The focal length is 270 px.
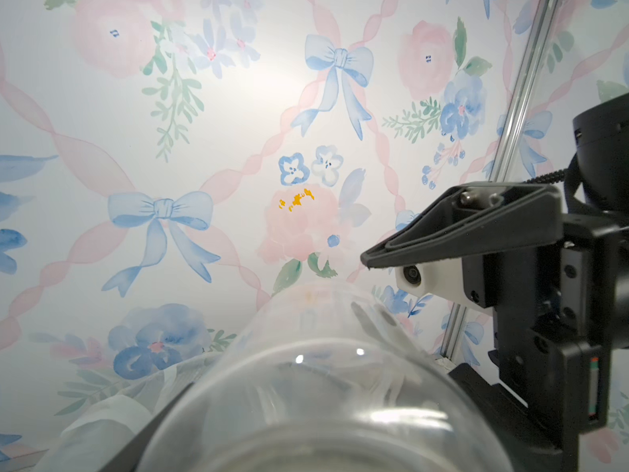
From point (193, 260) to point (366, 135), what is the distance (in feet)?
1.324

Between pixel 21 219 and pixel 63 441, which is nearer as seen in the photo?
pixel 63 441

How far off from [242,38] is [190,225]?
0.954 feet

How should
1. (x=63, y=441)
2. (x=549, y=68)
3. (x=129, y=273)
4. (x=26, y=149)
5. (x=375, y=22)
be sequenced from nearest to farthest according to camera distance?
(x=63, y=441), (x=26, y=149), (x=129, y=273), (x=375, y=22), (x=549, y=68)

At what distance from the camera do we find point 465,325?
2.651ft

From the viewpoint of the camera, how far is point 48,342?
417mm

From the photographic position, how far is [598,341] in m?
0.111

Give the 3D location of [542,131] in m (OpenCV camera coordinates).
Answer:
(0.564, -0.243, 0.644)

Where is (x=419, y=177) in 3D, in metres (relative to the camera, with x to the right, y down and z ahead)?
(0.252, -0.130, 0.637)

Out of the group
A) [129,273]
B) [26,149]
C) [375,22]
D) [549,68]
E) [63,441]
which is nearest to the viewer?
[63,441]

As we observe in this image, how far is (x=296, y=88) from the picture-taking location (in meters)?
0.477

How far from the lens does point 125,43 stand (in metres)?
0.374

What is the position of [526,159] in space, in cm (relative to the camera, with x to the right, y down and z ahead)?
(54.9, -18.5, 67.5)

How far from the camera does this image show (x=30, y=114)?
13.90 inches

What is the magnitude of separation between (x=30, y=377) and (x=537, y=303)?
63.7cm

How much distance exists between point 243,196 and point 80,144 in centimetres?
22.4

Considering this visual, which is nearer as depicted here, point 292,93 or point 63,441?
point 63,441

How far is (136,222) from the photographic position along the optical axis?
1.403 ft

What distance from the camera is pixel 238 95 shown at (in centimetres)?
44.4

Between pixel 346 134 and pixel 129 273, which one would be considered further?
pixel 346 134

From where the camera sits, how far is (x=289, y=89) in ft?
1.553

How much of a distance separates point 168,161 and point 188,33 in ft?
0.573

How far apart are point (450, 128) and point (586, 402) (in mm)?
640
